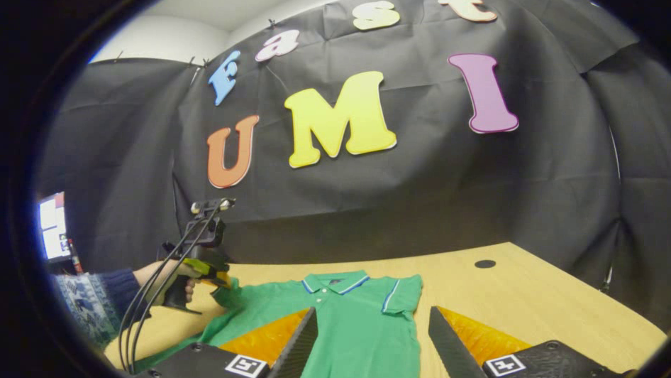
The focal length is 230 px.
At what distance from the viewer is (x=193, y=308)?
0.421 metres

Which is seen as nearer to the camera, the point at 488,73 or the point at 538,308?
the point at 538,308

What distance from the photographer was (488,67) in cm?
48.4

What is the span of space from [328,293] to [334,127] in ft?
1.732

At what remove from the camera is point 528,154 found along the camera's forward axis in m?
0.467

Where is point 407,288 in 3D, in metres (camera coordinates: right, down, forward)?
(0.139, 0.225, 0.398)

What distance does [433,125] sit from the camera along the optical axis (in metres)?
0.567

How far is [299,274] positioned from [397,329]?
0.402m

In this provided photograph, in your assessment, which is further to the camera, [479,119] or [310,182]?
[310,182]

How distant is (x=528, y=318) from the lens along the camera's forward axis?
0.647 ft

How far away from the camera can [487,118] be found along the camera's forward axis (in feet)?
1.620

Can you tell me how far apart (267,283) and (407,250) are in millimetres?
417

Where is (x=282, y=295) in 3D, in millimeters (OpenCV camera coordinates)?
(-133, 275, 469)

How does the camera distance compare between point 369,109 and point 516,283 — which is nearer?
point 516,283

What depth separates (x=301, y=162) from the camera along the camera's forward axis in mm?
717

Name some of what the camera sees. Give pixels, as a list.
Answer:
- lit screen [50,224]

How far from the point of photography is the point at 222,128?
89.7cm

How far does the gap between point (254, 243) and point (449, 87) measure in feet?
2.849
